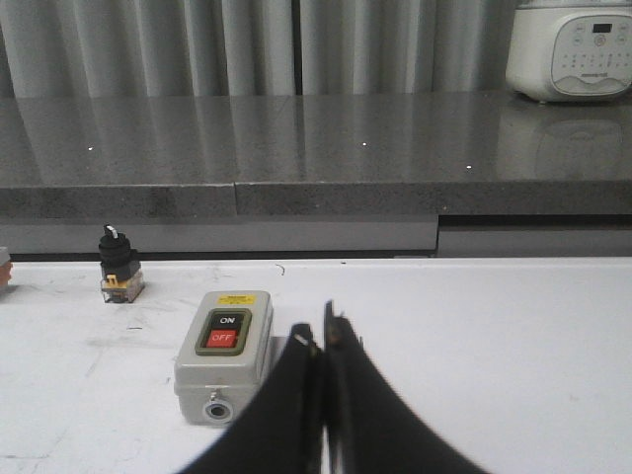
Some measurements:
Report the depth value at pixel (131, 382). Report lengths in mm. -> It's roughly 379 mm from the lens.
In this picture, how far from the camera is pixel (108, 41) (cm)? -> Depth: 109.1 cm.
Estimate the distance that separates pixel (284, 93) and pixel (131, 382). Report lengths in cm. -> That's roughly 84.2 cm.
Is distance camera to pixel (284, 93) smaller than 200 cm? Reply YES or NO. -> YES
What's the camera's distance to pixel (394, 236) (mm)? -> Around 555 mm.
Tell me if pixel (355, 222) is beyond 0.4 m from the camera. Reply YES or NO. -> YES
